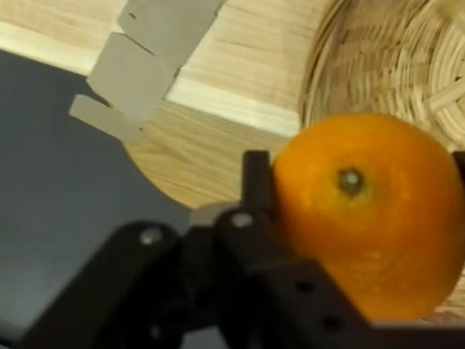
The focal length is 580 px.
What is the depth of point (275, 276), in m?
0.096
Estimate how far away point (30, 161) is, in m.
1.725
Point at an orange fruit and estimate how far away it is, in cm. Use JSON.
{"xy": [371, 201], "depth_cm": 13.8}
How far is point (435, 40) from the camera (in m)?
0.281
